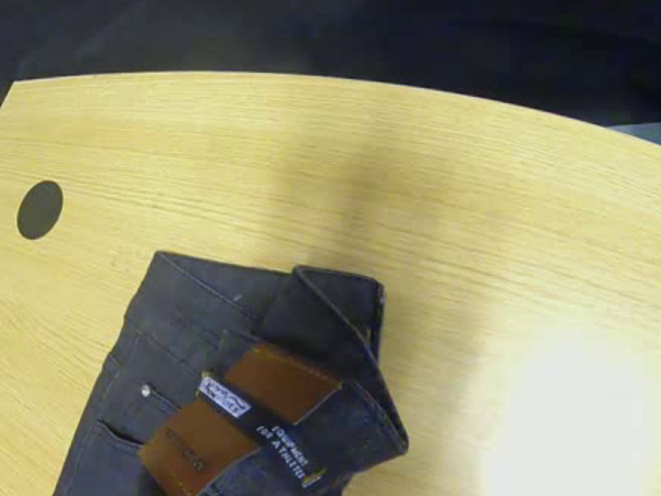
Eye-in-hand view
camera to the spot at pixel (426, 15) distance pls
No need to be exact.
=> 69 centimetres from the camera.
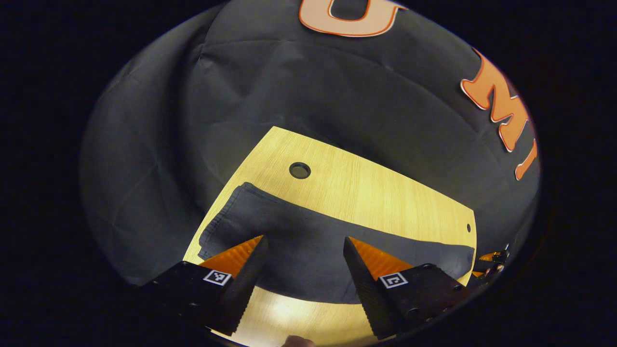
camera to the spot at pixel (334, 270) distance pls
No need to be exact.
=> 19 centimetres from the camera.
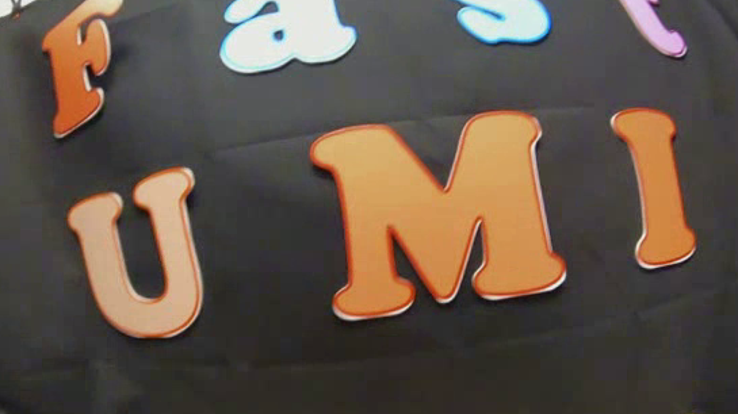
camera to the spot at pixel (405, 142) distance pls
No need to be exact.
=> 66 centimetres from the camera.
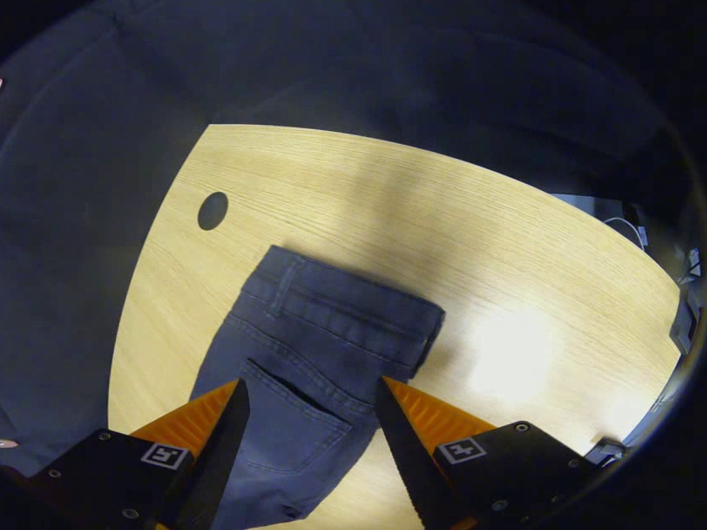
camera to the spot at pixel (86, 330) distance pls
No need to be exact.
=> 28 centimetres from the camera.
